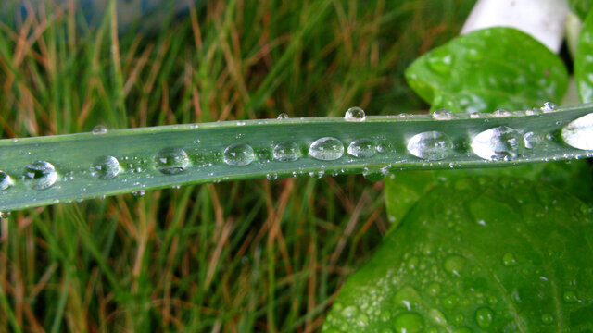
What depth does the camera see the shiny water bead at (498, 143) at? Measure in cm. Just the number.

9.1

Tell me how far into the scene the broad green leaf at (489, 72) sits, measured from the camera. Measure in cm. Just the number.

11.9

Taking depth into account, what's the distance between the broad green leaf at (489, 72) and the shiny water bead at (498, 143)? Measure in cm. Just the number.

3.1

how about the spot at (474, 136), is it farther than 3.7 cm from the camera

yes

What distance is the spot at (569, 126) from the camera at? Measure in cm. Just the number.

9.2

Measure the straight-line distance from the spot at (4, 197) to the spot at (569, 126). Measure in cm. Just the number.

6.4

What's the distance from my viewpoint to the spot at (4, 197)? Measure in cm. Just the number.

8.5

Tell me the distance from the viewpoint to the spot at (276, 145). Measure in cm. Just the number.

8.8

